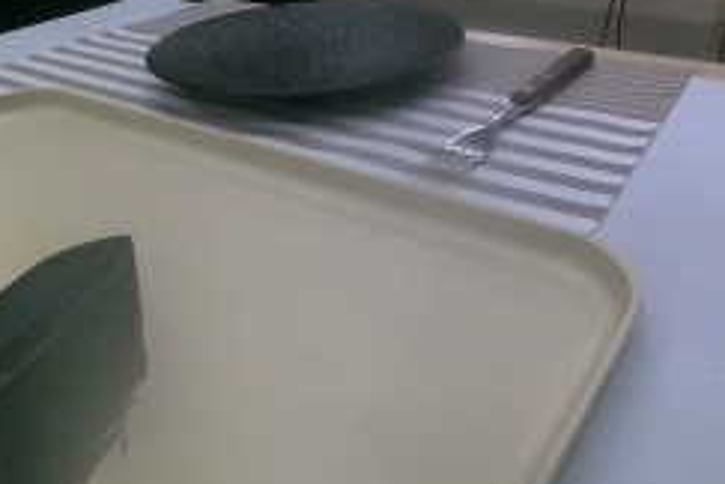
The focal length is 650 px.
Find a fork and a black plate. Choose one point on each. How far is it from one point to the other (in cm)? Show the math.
Fork: at (472, 144), depth ≈ 32.8 cm
Black plate: at (314, 49), depth ≈ 45.8 cm
Gap in the image plane ≈ 12.4 cm
Depth gap = 45.8 - 32.8 = 13.0 cm
Distance = sqrt(gap in the image plane^2 + depth gap^2) = sqrt(12.4^2 + 13.0^2) = 18.0 cm
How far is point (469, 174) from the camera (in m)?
0.30
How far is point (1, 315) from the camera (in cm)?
6.9
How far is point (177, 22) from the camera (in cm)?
56.5
